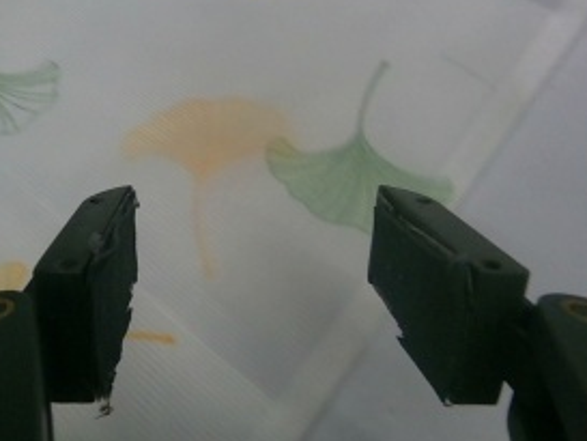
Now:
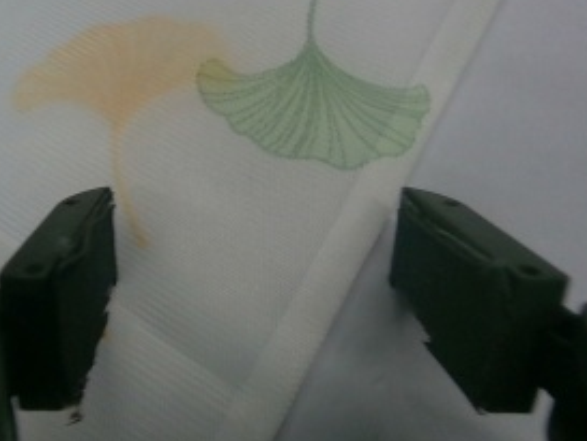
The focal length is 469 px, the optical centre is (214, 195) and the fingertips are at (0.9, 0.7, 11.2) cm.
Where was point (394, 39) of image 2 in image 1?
[429, 138]
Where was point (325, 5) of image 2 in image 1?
[375, 105]
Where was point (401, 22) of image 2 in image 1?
[435, 125]
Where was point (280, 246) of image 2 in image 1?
[315, 294]
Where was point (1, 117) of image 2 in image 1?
[111, 162]
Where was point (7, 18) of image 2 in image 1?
[124, 85]
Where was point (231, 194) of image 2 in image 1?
[281, 247]
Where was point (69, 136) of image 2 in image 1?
[162, 183]
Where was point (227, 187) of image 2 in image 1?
[279, 240]
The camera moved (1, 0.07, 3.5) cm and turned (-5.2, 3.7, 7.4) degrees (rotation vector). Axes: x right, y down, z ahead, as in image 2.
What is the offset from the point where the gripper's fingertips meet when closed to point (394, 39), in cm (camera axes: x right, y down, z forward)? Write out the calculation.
Match in image 1: (429, 138)
Lens distortion: small
Without the rotation = (429, 138) rotated by (5.2, -3.7, -7.4) degrees = (385, 71)
Shift in y = 71 - 39 = 32 px
Pixels from centre = 71 - 195 = -124 px
Depth = (focal length * move down - pixels from centre * move ahead) / shift = (469 * 0.07 - (-124) * 3.5) / 32 = (32.83 - (-434)) / 32 = 466.83 / 32 = 14.6 cm
Right of the camera = (x - centre x) * depth / focal length = (394 - 214) * 14.6 / 469 = 5.6 cm
Down from the camera = (y - centre y) * depth / focal length = (39 - 195) * 14.6 / 469 = -4.9 cm
Offset = (right, down, depth) - fingertips = (5.6, -4.9, 14.6) - (0.9, 0.7, 11.2) = (4.7, -5.6, 3.4) cm
Would closing now pinch that exact spot? no
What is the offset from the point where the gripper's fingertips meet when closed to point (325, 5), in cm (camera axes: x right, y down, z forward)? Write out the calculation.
Match in image 1: (375, 105)
Lens distortion: small
Without the rotation = (375, 105) rotated by (5.2, -3.7, -7.4) degrees = (330, 44)
Shift in y = 44 - 5 = 39 px
Pixels from centre = 44 - 195 = -151 px
Depth = (focal length * move down - pixels from centre * move ahead) / shift = (469 * 0.07 - (-151) * 3.5) / 39 = (32.83 - (-528.5)) / 39 = 561.33 / 39 = 14.4 cm
Right of the camera = (x - centre x) * depth / focal length = (325 - 214) * 14.4 / 469 = 3.4 cm
Down from the camera = (y - centre y) * depth / focal length = (5 - 195) * 14.4 / 469 = -5.8 cm
Offset = (right, down, depth) - fingertips = (3.4, -5.8, 14.4) - (0.9, 0.7, 11.2) = (2.5, -6.5, 3.2) cm
Would closing now pinch that exact spot? no
